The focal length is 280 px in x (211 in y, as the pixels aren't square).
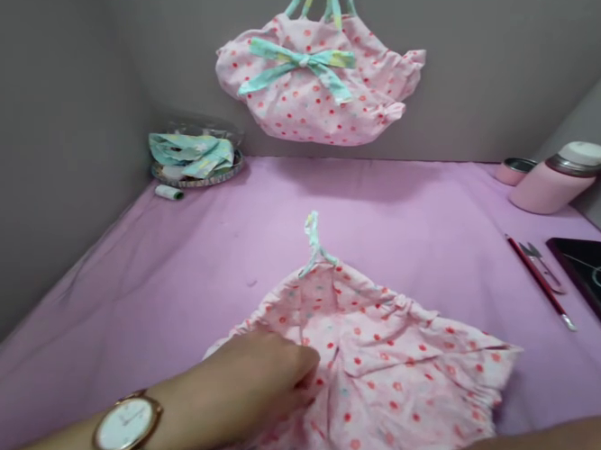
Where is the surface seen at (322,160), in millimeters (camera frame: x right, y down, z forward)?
(50, -194, 607)

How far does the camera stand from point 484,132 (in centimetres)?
57.6

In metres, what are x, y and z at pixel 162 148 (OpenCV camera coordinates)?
(-0.258, -0.192, 0.506)

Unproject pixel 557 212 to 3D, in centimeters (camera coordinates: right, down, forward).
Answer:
(44.5, -3.1, 48.2)

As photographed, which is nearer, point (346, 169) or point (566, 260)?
point (566, 260)

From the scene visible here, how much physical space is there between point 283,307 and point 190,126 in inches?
19.66

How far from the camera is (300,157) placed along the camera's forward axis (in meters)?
0.618

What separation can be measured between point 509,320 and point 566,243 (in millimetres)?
210

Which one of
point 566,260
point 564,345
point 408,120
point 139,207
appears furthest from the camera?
point 408,120

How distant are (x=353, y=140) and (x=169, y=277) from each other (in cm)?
36.6

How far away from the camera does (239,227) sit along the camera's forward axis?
45.6 centimetres

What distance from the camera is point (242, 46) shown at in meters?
0.338

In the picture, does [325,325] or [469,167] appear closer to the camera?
[325,325]

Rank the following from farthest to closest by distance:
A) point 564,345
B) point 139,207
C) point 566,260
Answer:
1. point 139,207
2. point 566,260
3. point 564,345

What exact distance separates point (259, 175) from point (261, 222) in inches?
6.81

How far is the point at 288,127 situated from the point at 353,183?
0.216 m

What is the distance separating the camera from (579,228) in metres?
0.459

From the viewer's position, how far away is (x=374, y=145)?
60.2 cm

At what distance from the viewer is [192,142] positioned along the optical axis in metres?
0.498

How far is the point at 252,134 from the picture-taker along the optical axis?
604mm

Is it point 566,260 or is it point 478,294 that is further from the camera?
point 566,260

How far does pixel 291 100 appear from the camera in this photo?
35.1 centimetres

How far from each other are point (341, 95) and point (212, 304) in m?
0.375
